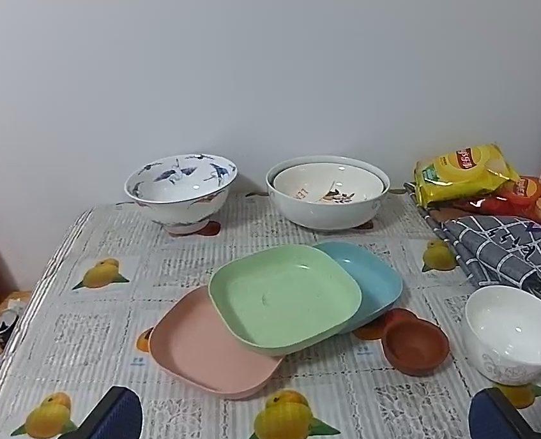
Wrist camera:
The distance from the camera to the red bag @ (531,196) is 584 mm.
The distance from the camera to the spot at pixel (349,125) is 696 mm.
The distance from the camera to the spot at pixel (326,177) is 699 mm.
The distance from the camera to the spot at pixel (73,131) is 662 mm.
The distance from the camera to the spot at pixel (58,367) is 383 mm.
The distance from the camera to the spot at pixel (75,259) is 567 mm.
